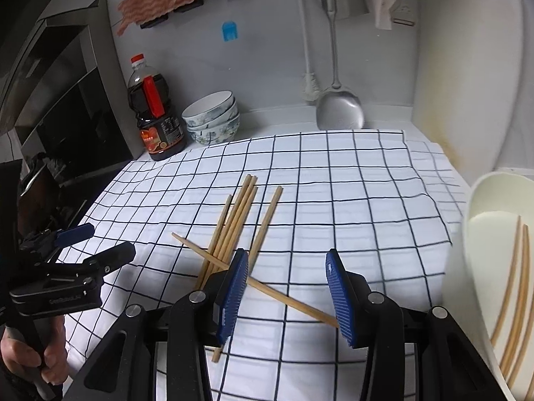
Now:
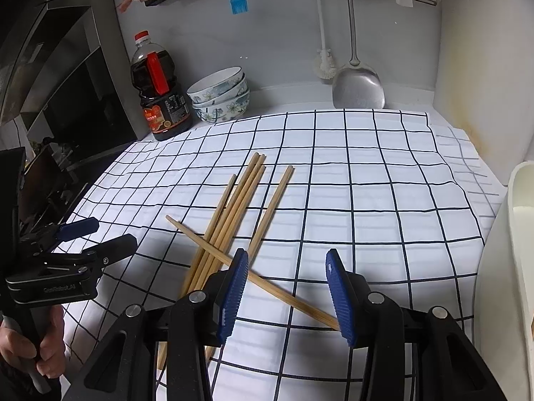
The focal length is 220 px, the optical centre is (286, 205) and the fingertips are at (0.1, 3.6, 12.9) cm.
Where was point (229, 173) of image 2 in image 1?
[225, 193]
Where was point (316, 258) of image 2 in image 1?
[305, 265]
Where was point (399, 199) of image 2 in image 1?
[375, 212]
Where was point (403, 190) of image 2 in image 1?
[379, 204]
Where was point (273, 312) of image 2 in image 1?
[270, 311]
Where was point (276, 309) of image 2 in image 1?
[273, 308]
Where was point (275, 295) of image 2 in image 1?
[272, 296]
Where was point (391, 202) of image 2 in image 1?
[367, 216]
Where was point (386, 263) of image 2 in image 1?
[364, 267]
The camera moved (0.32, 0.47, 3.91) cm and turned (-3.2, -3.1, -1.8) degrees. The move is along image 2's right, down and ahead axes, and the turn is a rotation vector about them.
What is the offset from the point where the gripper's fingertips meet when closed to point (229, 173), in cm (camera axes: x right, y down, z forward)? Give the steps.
Match in image 1: (225, 193)
Lens distortion: small
Corrected for the turn = (225, 193) rotated by (3.2, 3.1, 1.8) degrees = (238, 179)
Shift in x = 238 - 229 = 9 px, too small to triangulate
Estimated depth ≈ 29.0 cm
Right of the camera ≈ -7.8 cm
Down from the camera ≈ -4.4 cm
From the fingertips = (right, down, depth) - fingertips = (-7.8, -4.4, 29.0) - (0.1, 3.6, 12.9) = (-7.9, -8.0, 16.1) cm
Is that point where the fingertips would close? no
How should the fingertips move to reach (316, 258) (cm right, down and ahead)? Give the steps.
Match in image 1: (305, 265)
Lens distortion: small
Corrected for the turn = (305, 265) rotated by (3.2, 3.1, 1.8) degrees = (315, 253)
Shift in y = 253 - 258 = -5 px, too small to triangulate
Estimated depth ≈ 18.4 cm
Right of the camera = (x - centre x) · depth / focal length = (316 - 286) · 18.4 / 220 = 2.5 cm
Down from the camera = (y - centre y) · depth / focal length = (258 - 205) · 18.4 / 220 = 4.4 cm
From the fingertips = (right, down, depth) - fingertips = (2.5, 4.4, 18.4) - (0.1, 3.6, 12.9) = (2.4, 0.8, 5.5) cm
Is that point where the fingertips would close? no
